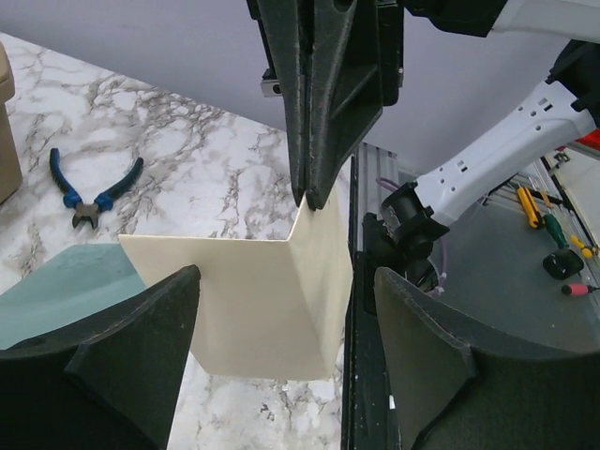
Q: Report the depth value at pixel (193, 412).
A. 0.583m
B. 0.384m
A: B. 0.384m
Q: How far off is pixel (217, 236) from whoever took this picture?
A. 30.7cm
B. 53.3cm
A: B. 53.3cm
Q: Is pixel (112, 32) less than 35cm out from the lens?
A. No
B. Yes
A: A. No
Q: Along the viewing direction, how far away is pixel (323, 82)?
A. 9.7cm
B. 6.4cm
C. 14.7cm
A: C. 14.7cm
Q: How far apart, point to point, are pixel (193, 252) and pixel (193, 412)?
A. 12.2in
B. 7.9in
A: A. 12.2in
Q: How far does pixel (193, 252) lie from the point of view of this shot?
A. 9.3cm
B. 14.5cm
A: B. 14.5cm
